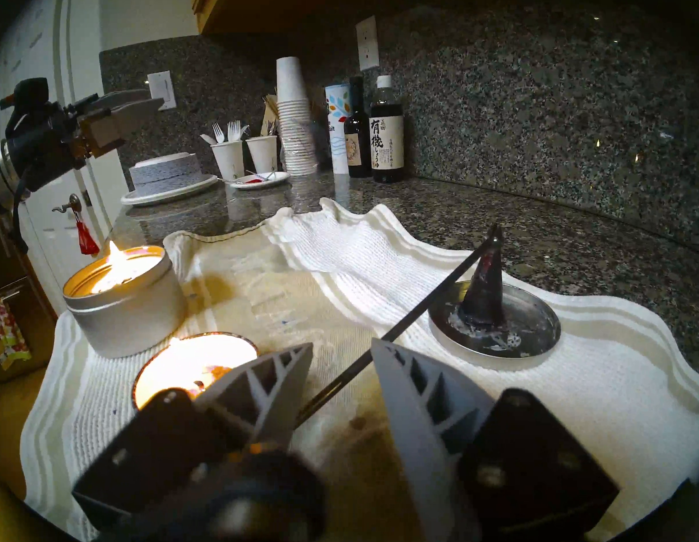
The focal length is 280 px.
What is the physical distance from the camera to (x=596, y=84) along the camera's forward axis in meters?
0.283

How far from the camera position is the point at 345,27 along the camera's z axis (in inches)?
24.02

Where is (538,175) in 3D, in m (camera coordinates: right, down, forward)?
(0.294, -0.147, 0.405)

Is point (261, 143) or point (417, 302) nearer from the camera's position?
point (417, 302)

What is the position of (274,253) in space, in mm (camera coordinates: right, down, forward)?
(-77, -18, 286)

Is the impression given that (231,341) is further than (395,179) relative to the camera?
No

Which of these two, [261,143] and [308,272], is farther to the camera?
[261,143]

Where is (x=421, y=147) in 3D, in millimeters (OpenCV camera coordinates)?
(151, -260, 576)

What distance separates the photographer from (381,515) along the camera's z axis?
89mm

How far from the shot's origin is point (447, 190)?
50.0 centimetres

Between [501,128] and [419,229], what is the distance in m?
0.254

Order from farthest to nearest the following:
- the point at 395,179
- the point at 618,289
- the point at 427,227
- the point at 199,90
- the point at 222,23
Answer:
1. the point at 199,90
2. the point at 222,23
3. the point at 395,179
4. the point at 427,227
5. the point at 618,289

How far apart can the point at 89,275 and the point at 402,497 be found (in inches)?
10.22

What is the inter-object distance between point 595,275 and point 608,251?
0.071 meters

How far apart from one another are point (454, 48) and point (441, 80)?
6.0cm

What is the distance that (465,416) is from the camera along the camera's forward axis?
0.230 ft

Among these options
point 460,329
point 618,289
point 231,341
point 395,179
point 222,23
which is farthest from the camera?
point 222,23

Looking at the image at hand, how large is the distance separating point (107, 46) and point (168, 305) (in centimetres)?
96.5

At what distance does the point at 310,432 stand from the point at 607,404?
0.147 metres

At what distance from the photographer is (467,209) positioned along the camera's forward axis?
0.402 metres

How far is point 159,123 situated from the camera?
2.474 feet

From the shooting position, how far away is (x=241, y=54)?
2.615 feet

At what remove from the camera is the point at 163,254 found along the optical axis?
195 millimetres
